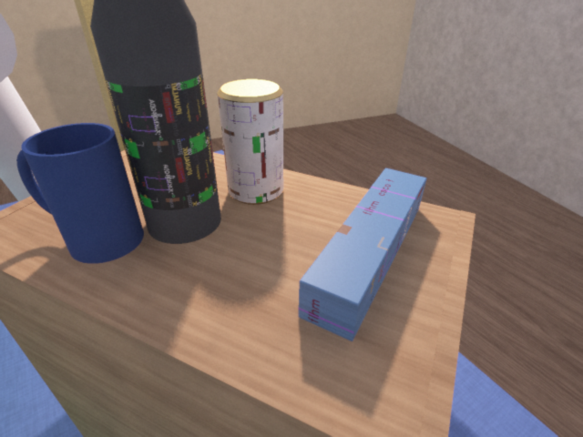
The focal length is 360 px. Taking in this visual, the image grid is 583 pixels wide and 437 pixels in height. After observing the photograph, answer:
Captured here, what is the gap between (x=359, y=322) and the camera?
0.27m

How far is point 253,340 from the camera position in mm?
264

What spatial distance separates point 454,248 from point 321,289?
0.17 meters

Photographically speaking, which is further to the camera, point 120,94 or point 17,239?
point 17,239

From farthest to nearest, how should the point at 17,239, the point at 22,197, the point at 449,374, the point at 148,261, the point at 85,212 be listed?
the point at 22,197 > the point at 17,239 > the point at 148,261 > the point at 85,212 > the point at 449,374

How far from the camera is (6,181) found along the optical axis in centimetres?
51.4

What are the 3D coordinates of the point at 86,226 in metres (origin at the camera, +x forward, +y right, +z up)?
(0.305, -0.174, -0.007)

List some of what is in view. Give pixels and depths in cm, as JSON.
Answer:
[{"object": "mug", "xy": [83, 189], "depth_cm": 28.8}, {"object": "can", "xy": [252, 139], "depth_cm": 36.1}, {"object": "box", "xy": [360, 255], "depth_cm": 28.0}]

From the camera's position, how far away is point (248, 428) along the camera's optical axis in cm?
26.1

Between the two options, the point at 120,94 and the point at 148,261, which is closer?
the point at 120,94

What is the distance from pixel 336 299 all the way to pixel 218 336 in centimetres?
9.2

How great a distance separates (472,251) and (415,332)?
234.1cm

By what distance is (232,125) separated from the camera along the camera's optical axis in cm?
35.6

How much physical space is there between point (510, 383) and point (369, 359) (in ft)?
5.78

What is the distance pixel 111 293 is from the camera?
0.983 ft

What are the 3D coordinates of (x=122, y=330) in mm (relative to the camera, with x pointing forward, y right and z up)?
(270, -127, -84)

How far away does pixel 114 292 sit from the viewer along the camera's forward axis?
0.986 ft

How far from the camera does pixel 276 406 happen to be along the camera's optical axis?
225mm
